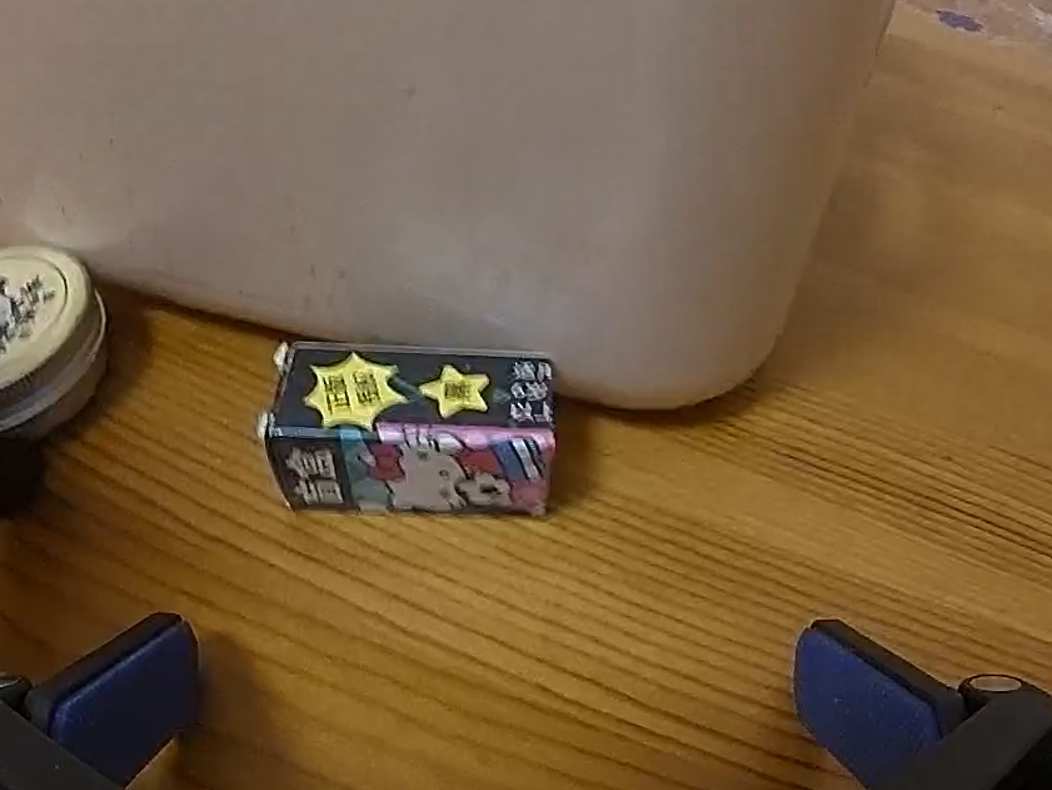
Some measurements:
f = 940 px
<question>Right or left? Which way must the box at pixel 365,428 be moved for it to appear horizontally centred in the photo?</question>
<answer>right</answer>
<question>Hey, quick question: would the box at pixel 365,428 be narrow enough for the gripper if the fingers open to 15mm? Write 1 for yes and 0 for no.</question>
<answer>0</answer>
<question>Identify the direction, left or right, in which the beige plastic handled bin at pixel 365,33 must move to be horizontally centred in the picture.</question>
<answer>right</answer>
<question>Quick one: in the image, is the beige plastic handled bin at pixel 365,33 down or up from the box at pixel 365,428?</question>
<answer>up</answer>
